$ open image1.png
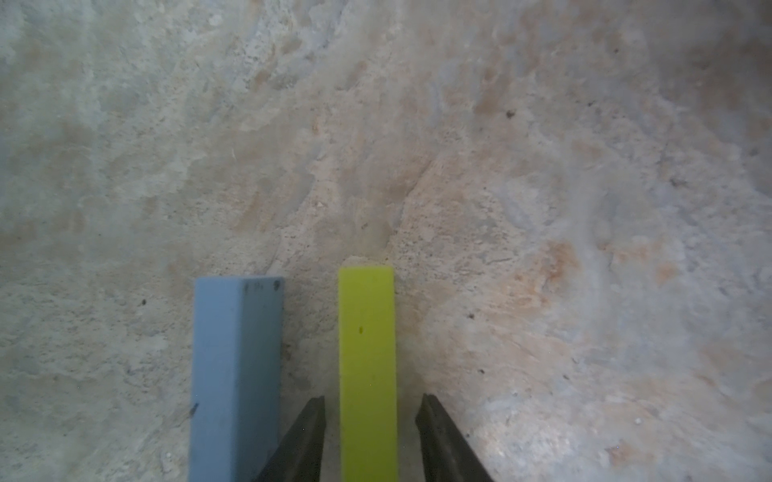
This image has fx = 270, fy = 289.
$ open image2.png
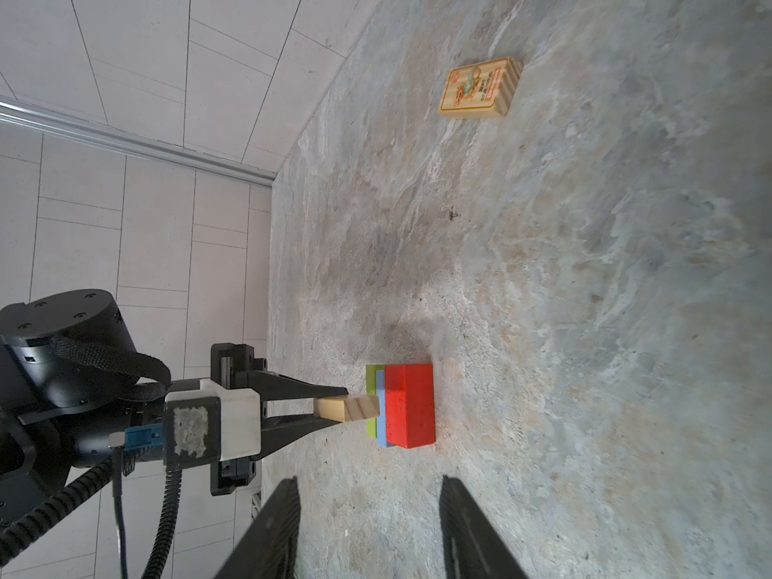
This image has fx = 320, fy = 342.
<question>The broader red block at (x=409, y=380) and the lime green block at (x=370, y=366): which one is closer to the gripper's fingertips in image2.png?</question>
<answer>The broader red block</answer>
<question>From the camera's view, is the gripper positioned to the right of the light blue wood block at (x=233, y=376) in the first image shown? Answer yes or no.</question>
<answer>Yes</answer>
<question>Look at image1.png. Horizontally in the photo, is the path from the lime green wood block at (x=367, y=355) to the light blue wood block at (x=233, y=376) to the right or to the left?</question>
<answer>Left</answer>
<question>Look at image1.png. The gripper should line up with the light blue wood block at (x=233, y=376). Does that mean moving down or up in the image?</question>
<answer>Up</answer>
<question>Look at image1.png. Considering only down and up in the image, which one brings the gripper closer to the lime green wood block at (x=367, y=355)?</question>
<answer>Up</answer>
